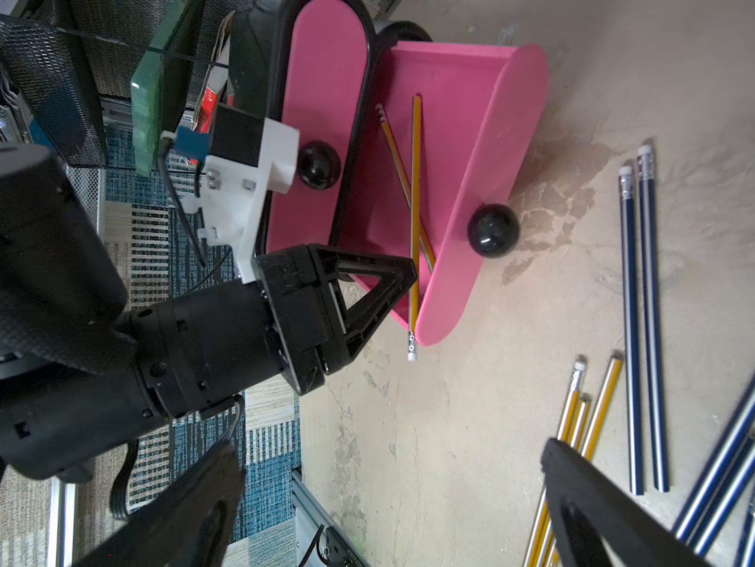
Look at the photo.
### Looking at the image, how far left or right of the fingertips is the open pink drawer near column 462, row 89 in m?
Should be 0.049 m to the right.

### What depth does the camera see the open pink drawer near column 462, row 89 at in m?
Around 0.226 m.

### Please report the distance between the fingertips and the yellow pencil near column 415, row 196. [m]
I estimate 0.199 m.

